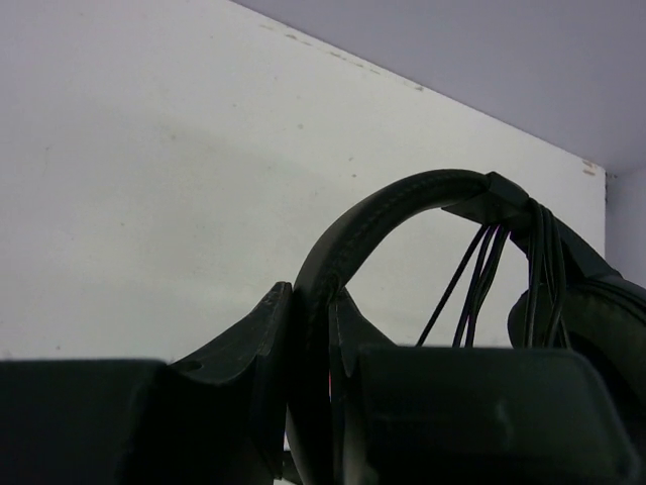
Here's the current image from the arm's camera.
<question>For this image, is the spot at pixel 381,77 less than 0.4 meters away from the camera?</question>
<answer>no</answer>
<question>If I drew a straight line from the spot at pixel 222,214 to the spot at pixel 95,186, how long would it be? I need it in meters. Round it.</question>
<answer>~0.15 meters</answer>
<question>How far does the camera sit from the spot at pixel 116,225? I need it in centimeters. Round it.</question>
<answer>~48 centimeters</answer>
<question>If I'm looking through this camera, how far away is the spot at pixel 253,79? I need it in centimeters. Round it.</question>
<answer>~58 centimeters</answer>
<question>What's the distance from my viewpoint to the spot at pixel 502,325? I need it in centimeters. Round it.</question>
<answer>~64 centimeters</answer>
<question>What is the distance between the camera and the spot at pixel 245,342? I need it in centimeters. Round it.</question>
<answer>~9 centimeters</answer>
